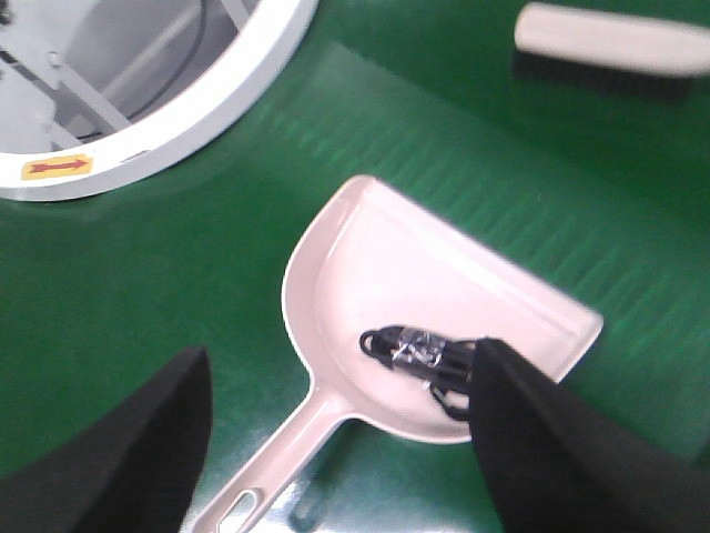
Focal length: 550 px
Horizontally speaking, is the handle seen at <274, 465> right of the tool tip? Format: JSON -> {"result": false}
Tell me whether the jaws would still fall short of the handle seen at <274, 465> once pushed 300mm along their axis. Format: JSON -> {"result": false}
